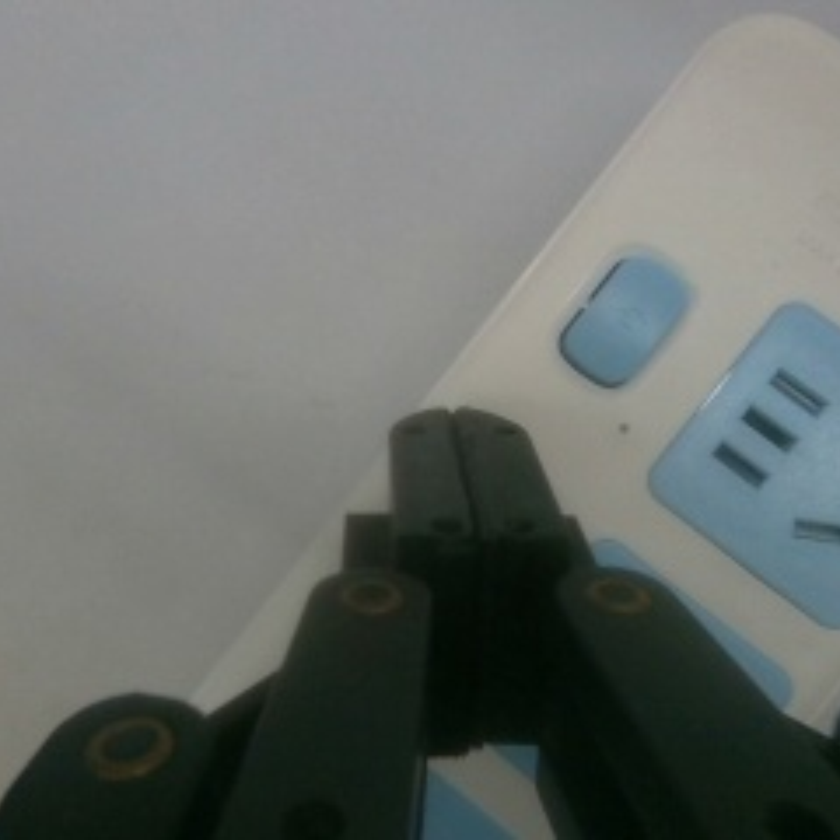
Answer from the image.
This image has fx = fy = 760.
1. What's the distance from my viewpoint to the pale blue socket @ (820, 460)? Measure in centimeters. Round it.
11 cm
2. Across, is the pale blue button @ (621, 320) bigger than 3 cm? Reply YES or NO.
NO
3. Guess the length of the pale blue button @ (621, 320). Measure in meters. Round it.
0.02 m
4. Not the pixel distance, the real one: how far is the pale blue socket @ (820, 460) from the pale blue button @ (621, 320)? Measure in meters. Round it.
0.03 m
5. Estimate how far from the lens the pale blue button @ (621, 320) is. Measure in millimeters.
109 mm
